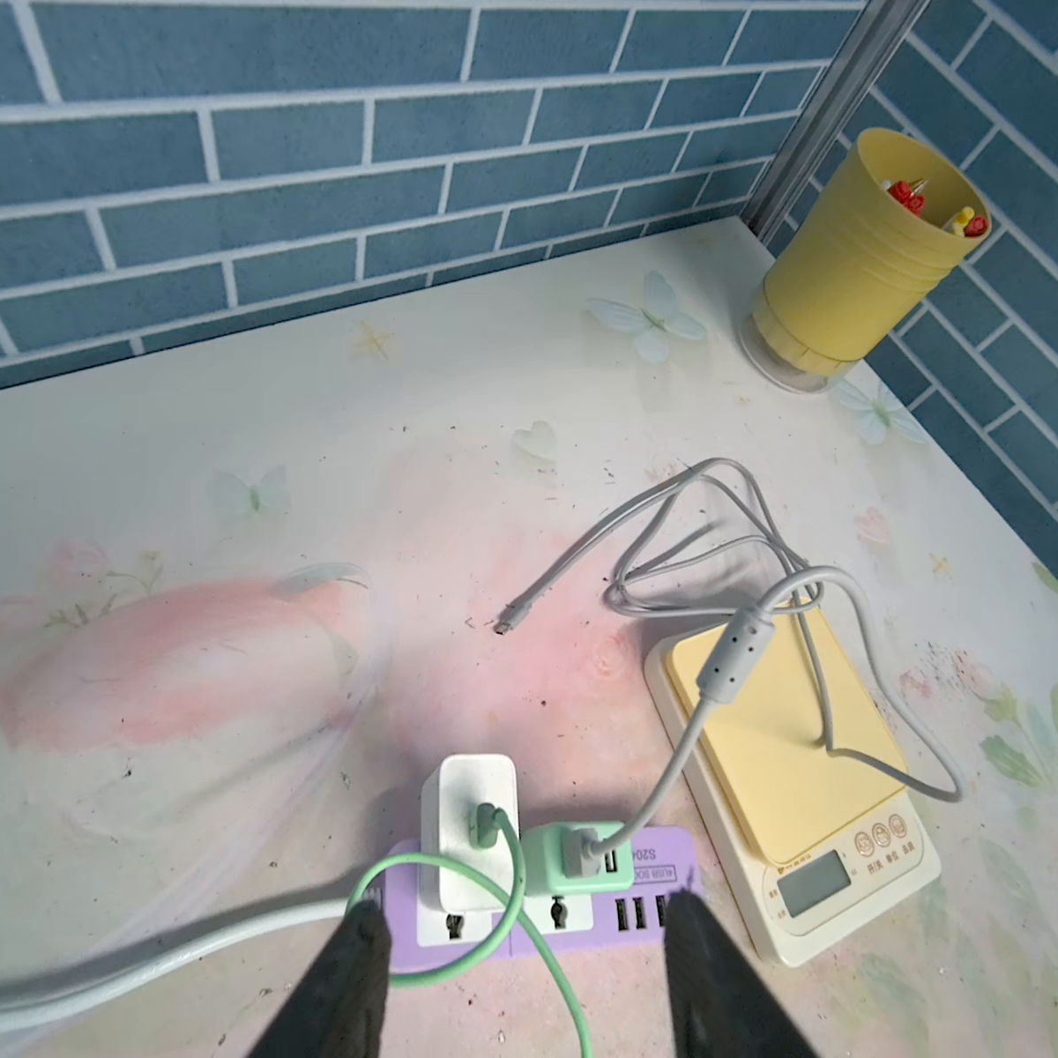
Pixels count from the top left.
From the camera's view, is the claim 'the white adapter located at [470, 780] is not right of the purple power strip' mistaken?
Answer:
no
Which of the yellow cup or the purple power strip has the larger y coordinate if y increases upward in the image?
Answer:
the yellow cup
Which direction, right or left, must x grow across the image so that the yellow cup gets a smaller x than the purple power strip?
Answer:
left
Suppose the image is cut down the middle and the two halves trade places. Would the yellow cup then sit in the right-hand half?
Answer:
no
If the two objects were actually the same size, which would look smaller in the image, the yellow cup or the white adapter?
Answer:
the yellow cup
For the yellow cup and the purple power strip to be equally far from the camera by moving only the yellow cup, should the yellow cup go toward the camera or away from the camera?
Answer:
toward the camera
